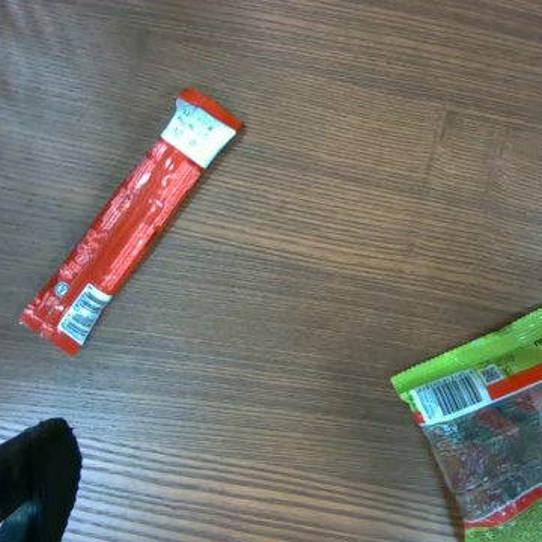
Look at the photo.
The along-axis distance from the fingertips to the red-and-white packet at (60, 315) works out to 15 cm.
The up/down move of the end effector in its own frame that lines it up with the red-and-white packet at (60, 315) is 6 cm down.
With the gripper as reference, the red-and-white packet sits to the left.
